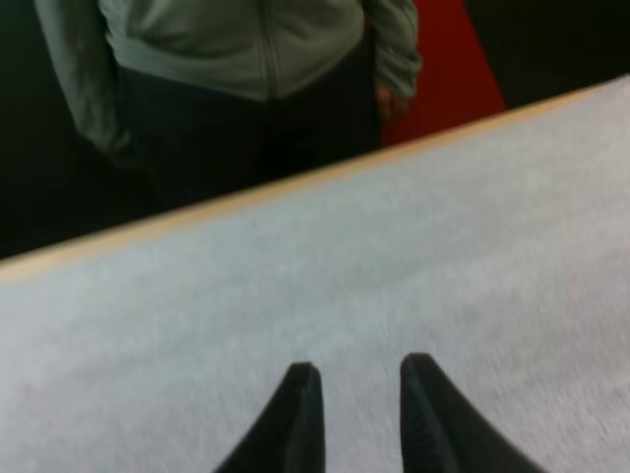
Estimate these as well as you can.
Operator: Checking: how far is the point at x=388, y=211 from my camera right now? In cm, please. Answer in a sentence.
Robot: The distance between the lens and the point at x=388, y=211 is 67.8 cm.
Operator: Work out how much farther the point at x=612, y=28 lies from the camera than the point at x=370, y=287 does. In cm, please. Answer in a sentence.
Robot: Depth-wise, the point at x=612, y=28 exceeds the point at x=370, y=287 by 57.9 cm.
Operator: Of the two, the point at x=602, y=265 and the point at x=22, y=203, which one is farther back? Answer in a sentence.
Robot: As for the point at x=602, y=265 and the point at x=22, y=203, the farther away is the point at x=22, y=203.
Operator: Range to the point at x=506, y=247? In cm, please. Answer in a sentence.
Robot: From the viewpoint of this photo, the point at x=506, y=247 is 59.3 cm away.
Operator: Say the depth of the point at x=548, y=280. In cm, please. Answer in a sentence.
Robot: From where the picture was taken, the point at x=548, y=280 is about 54.5 cm away.
